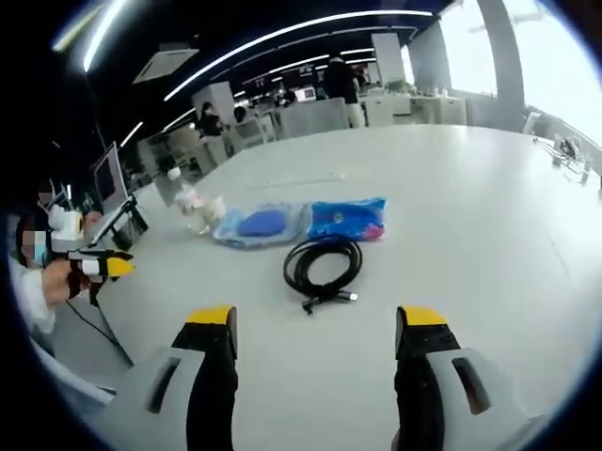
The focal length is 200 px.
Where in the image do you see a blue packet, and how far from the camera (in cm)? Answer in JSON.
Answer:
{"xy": [346, 219], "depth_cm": 34.3}

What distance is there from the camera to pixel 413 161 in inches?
19.75

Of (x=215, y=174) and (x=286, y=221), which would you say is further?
(x=215, y=174)

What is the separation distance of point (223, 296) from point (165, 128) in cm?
578.5

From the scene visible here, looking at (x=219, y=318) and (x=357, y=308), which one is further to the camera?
(x=357, y=308)

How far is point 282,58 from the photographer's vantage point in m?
3.723

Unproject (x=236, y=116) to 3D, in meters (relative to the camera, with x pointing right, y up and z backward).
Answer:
(-1.176, 1.606, -2.630)

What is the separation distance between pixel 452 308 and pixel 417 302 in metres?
0.049

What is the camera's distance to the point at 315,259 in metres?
0.301

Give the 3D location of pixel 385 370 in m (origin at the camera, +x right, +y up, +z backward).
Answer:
(0.073, -0.153, -0.148)

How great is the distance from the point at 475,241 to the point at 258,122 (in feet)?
10.530

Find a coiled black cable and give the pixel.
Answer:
(323, 266)

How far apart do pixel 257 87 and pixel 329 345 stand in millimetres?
4053

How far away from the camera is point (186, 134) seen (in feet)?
13.144

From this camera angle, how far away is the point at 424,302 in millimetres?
197

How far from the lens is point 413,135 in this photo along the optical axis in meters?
0.699

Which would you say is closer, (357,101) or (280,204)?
(280,204)

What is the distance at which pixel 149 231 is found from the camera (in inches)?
22.97

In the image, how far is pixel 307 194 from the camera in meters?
0.480
